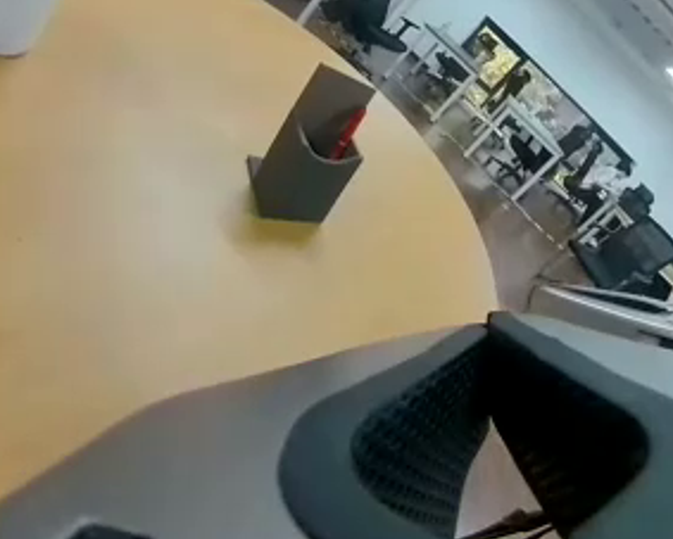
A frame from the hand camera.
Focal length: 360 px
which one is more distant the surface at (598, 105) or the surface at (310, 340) The surface at (598, 105) is the farther one.
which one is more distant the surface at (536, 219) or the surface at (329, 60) The surface at (536, 219) is the farther one.
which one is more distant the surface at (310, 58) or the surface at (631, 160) The surface at (631, 160) is the farther one.
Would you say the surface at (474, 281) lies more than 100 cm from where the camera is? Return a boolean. False
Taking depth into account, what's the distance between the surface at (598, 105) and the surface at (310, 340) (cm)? Roughly 469.4 cm in a straight line.
